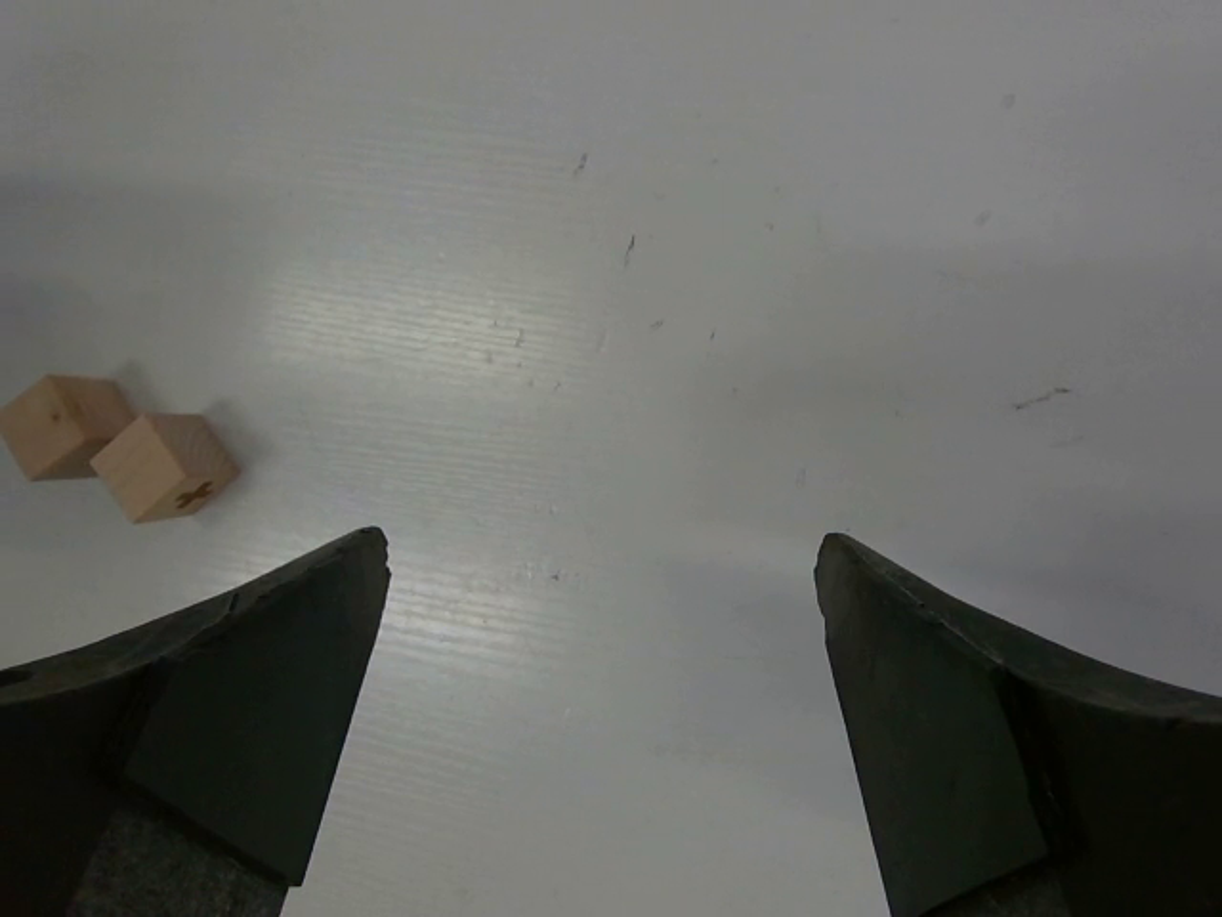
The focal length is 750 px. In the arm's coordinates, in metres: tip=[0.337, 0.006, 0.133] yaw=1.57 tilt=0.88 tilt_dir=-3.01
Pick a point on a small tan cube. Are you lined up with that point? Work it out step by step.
Small tan cube: at (167, 463)
Where the gripper would land, going straight down: (669, 502)
Gap right in the picture ≈ -0.178 m
Gap up in the picture ≈ 0.015 m
Picture right, in the arm's axes = (cos(yaw), sin(yaw)) = (cos(1.57), sin(1.57)) = (0.001, 1.000)
Picture up, in the arm's axes = (-sin(yaw), cos(yaw)) = (-1.000, 0.001)
Move = gap right × picture right + gap up × picture up = -0.178 × (0.001, 1.000) + 0.015 × (-1.000, 0.001) = (-0.015, -0.178) m
Goal = tip + move = (0.337, 0.006) + (-0.015, -0.178) = (0.322, -0.172) m
Length of the move = √((-0.015)² + (-0.178)²) = 0.179 m
Lined up (within 0.02 m)? 0.179 ≥ 0.02, so no
